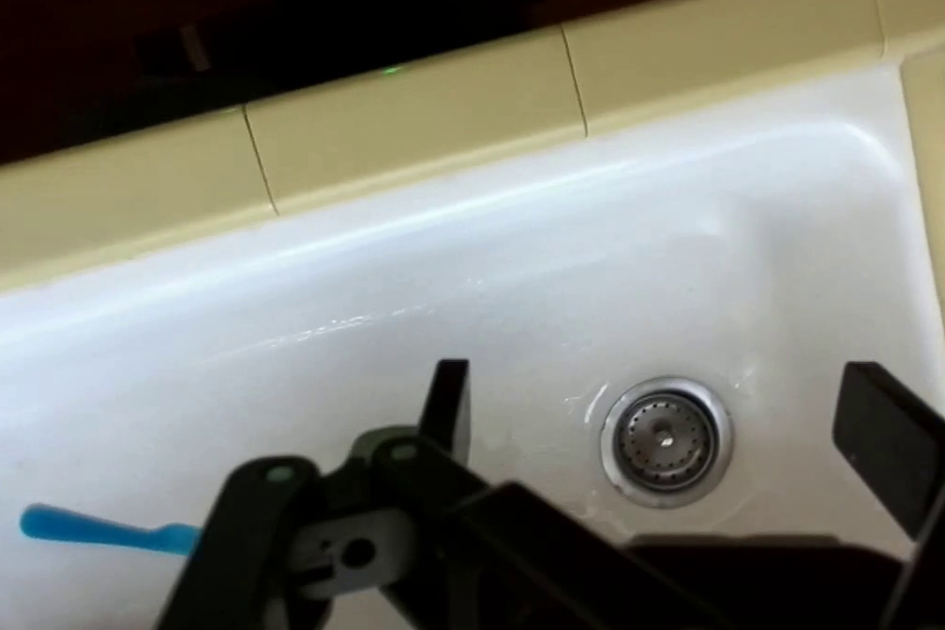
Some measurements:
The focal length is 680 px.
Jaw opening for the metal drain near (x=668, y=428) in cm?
I'd say 10.9 cm.
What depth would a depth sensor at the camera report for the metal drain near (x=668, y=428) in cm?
57.1 cm from the camera.
